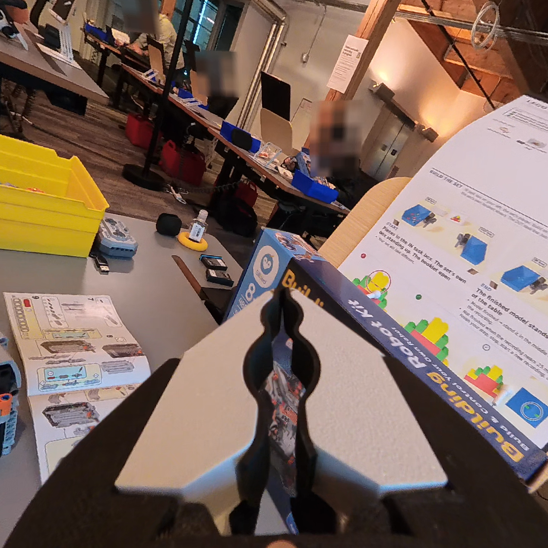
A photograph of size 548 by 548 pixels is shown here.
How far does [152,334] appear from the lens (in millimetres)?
504

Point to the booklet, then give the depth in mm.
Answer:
(74, 351), 395 mm

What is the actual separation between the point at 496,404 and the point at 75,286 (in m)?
0.558

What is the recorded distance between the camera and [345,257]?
1.483 ft

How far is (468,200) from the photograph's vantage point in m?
0.400

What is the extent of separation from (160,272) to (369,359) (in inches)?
24.69

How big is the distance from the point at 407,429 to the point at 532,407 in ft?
1.094

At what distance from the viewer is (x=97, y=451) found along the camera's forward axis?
6.8 cm

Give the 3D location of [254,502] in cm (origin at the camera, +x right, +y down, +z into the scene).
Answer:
(-2.0, 23.3, 32.5)

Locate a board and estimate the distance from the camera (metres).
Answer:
(545, 265), 0.339 metres

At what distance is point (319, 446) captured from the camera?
0.219ft

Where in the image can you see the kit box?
(411, 364)

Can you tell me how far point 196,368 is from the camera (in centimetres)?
9.1

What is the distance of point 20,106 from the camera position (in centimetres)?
329.5

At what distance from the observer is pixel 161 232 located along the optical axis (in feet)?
2.686

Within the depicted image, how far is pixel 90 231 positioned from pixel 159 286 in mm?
136

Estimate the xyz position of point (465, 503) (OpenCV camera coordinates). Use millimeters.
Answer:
(34, 41, 55)
